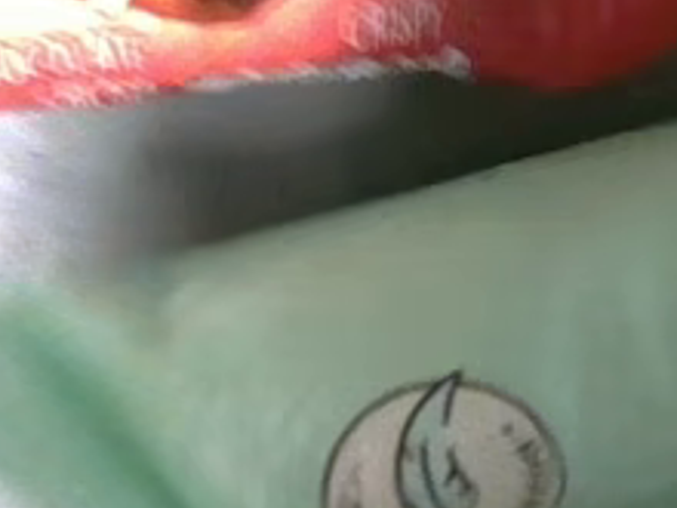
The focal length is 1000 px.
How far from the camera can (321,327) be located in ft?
0.236

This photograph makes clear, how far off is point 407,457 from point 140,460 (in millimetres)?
19

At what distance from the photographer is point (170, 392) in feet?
0.244

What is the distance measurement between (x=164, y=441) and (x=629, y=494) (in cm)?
3.4

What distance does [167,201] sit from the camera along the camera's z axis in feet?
0.250

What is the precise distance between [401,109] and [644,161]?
0.061 ft

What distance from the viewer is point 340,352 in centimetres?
7.2

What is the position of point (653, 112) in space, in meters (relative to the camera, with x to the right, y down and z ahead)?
(0.025, -0.011, 0.078)

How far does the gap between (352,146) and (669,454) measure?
0.033m

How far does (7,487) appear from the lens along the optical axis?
83mm

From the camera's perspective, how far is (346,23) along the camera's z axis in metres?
0.063

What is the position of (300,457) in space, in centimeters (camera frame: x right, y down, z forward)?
(-0.2, 1.4, 7.4)

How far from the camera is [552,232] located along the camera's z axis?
0.234ft

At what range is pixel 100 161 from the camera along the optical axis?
0.075 meters

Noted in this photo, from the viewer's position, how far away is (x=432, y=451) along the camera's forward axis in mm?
73

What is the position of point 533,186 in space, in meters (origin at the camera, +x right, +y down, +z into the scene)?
(0.014, -0.005, 0.073)

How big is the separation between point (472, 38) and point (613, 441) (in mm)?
31

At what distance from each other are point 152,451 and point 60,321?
11mm
